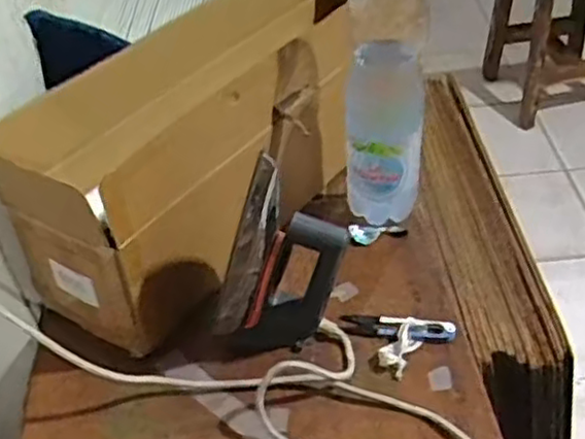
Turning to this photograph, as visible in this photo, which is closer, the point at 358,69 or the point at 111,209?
the point at 111,209

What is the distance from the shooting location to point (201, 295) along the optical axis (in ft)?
2.599

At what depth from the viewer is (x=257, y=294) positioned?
736mm

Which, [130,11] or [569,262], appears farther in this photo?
[130,11]

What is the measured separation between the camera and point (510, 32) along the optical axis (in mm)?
2662

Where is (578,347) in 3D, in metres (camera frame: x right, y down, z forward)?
(0.693, 0.310, 1.728)

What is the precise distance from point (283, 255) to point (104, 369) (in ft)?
0.664

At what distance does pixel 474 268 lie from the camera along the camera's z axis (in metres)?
0.837

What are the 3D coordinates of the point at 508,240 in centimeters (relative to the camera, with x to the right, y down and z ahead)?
(26.1, 2.6, 87.5)

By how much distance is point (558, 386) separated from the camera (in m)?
0.742

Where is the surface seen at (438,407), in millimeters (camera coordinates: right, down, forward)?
(141, 182, 689)

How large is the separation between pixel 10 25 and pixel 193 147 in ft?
1.074

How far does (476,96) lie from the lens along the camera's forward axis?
2.736 m

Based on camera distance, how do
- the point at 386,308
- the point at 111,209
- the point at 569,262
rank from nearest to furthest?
1. the point at 111,209
2. the point at 386,308
3. the point at 569,262

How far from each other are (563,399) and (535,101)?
6.177 feet

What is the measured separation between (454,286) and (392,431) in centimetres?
21.0

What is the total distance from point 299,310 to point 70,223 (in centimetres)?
23.7

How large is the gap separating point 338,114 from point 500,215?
0.239 m

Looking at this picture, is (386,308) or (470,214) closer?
(386,308)

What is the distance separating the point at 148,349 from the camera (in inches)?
29.55

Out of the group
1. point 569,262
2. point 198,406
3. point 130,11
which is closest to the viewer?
point 198,406

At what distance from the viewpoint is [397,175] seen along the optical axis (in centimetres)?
84.4

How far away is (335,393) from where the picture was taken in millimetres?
710
